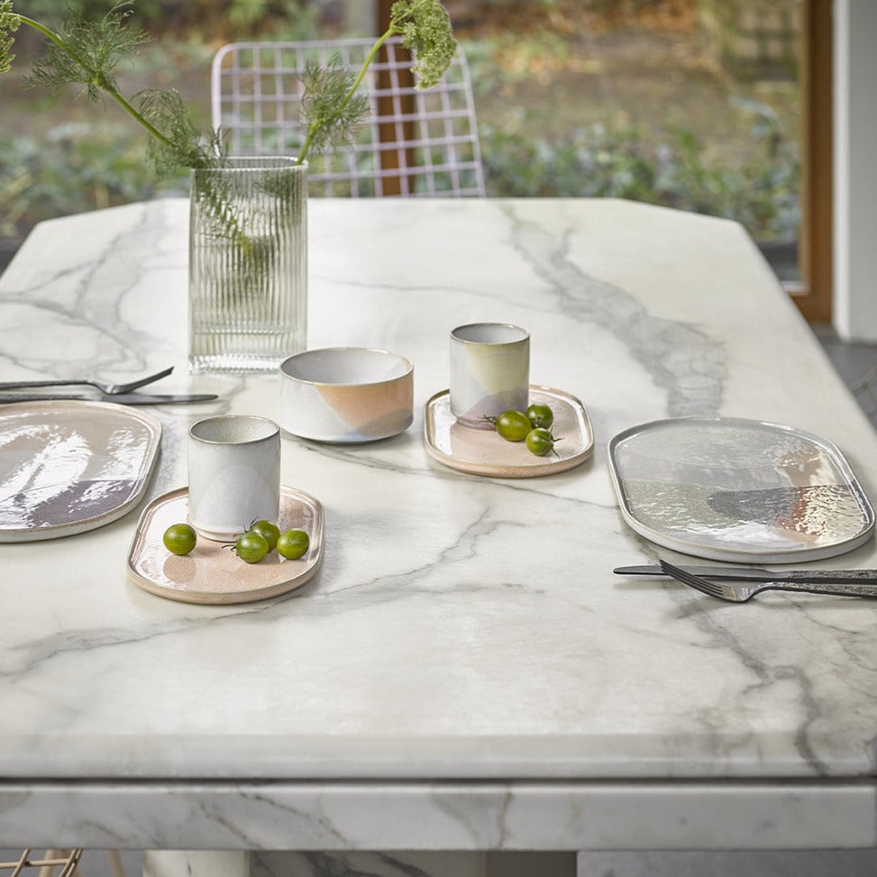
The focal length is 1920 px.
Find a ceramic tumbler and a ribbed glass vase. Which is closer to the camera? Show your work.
Ceramic tumbler: pixel (232, 474), depth ~ 152.7 cm
Ribbed glass vase: pixel (247, 265), depth ~ 186.1 cm
Comparison: 152.7 < 186.1
Closer to the camera: ceramic tumbler
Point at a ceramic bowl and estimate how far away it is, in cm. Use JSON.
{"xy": [346, 395], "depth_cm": 173.1}
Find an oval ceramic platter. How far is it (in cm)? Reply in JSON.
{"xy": [220, 559], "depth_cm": 151.6}
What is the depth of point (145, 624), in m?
1.436
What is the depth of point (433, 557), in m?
1.538
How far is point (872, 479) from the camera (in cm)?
167.2
